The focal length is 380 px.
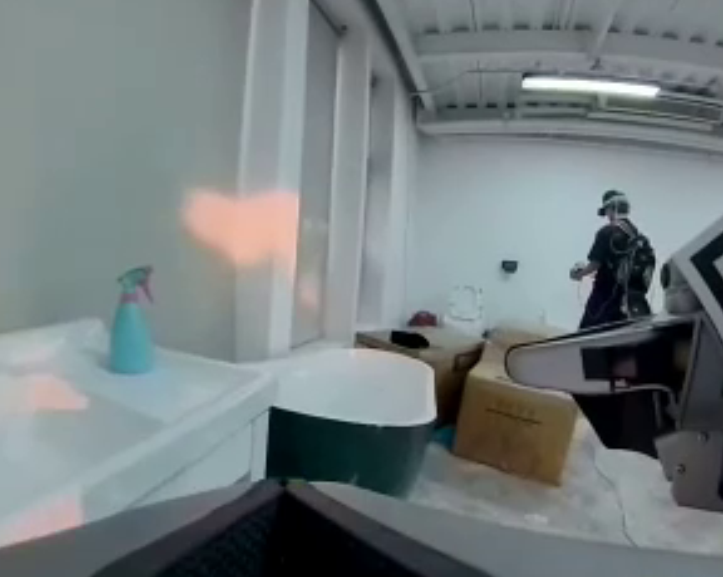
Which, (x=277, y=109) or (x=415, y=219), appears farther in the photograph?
(x=415, y=219)

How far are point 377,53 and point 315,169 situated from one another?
1299 millimetres

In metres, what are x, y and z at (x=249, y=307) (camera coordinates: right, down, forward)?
(-0.471, 0.081, 1.555)

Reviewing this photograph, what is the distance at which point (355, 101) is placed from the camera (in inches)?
97.28

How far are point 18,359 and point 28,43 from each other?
0.75 metres

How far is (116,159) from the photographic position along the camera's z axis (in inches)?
35.21

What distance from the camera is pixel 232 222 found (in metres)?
1.49

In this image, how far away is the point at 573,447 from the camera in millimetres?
2141

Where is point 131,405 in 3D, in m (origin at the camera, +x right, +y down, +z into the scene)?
(-0.335, 0.179, 0.481)

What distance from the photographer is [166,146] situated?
1084 millimetres

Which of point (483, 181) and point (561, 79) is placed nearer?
point (561, 79)

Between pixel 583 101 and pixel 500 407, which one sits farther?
pixel 583 101

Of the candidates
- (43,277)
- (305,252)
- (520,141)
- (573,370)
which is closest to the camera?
(573,370)

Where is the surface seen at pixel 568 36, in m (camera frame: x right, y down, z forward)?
(1.798, -2.039, 2.729)

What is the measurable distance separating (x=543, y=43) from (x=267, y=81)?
259.5cm

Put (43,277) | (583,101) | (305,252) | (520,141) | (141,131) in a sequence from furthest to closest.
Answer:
(520,141)
(583,101)
(305,252)
(141,131)
(43,277)

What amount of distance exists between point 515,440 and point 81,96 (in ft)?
7.28

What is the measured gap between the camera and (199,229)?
50.59 inches

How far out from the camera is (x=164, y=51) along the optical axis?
101.1cm

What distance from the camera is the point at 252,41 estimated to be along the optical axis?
148.5cm

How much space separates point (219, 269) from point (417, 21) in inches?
111.92

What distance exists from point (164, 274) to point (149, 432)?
840 millimetres

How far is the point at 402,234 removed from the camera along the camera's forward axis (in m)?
3.81
